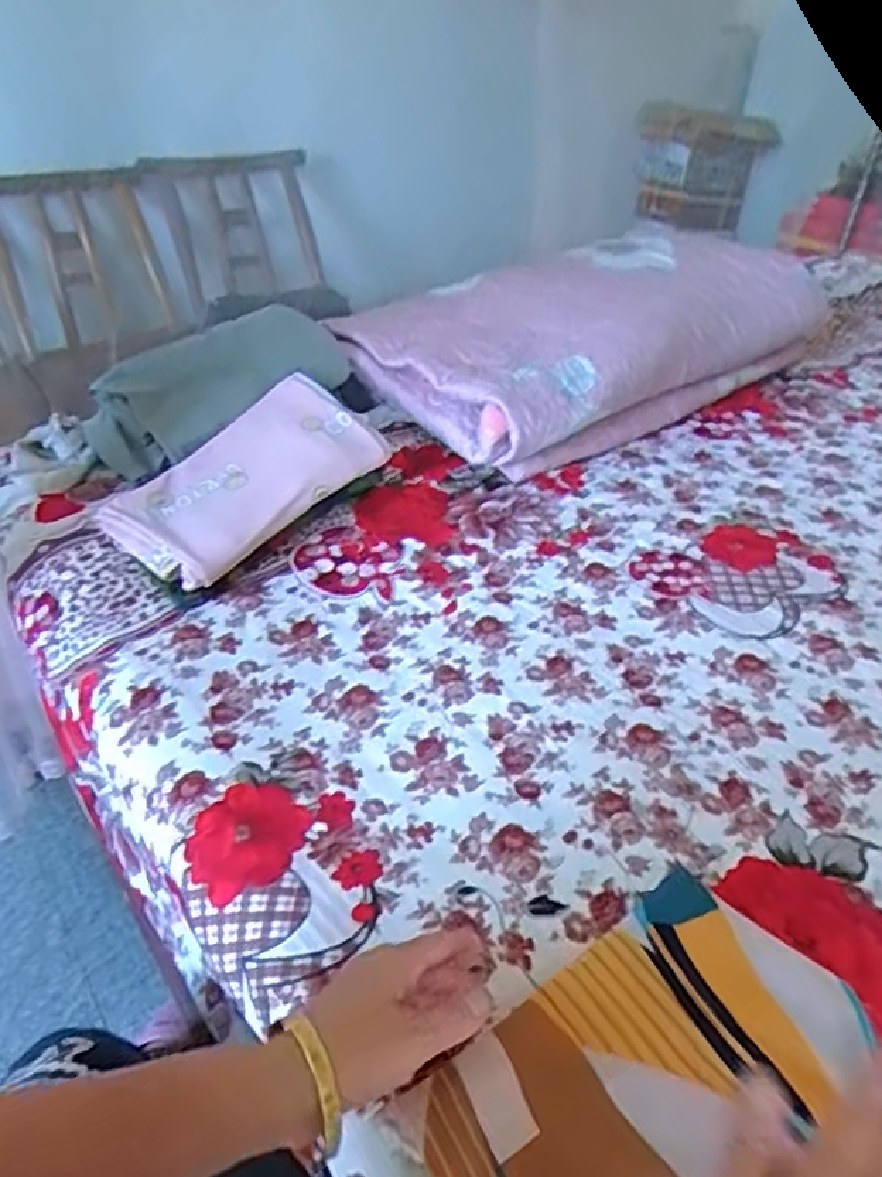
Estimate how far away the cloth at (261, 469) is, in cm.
81.3
